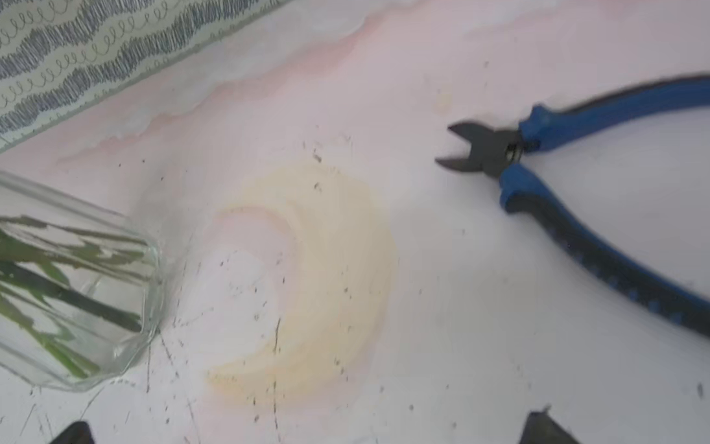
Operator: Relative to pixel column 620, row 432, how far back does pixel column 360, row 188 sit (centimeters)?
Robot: 9.3
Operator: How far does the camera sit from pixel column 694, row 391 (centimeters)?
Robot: 18.7
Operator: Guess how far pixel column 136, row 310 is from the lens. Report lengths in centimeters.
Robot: 27.9
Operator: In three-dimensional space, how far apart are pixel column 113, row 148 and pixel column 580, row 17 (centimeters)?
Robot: 40.3
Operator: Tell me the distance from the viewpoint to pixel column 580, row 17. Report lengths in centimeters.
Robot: 28.3
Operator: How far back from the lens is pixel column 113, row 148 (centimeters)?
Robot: 40.6
